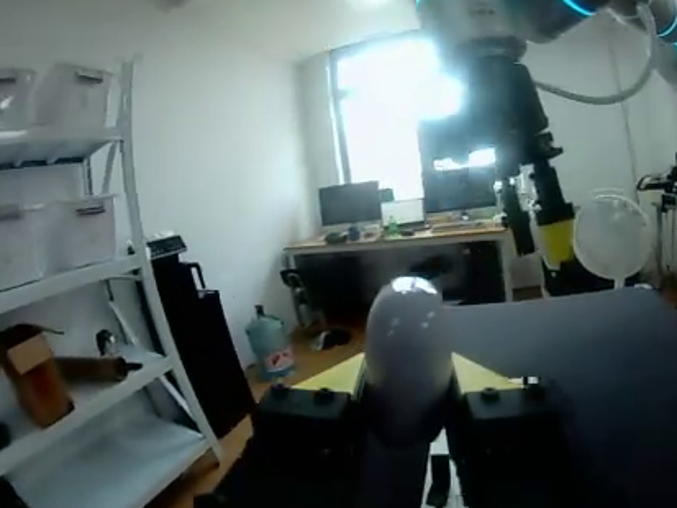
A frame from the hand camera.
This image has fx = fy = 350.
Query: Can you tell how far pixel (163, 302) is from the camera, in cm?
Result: ~147.4 cm.
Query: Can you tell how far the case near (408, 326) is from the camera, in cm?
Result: ~9.4 cm.
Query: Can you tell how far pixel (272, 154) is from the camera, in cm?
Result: ~266.8 cm.
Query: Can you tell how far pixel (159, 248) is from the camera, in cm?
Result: ~156.5 cm.
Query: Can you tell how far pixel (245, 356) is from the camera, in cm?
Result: ~223.5 cm.
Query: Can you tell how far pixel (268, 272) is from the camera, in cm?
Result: ~254.4 cm.
